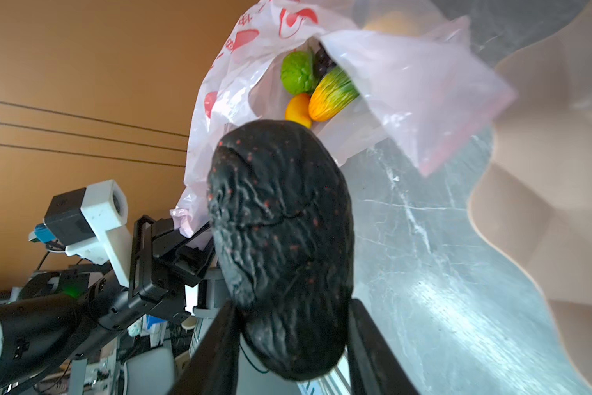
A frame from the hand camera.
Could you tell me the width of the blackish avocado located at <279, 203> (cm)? Approximately 5 cm.
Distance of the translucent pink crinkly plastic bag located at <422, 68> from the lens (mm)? Roughly 148 mm.
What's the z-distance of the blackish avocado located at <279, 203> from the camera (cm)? I'd say 9 cm.
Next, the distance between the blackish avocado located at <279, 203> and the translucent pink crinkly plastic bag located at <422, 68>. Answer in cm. roughly 12 cm
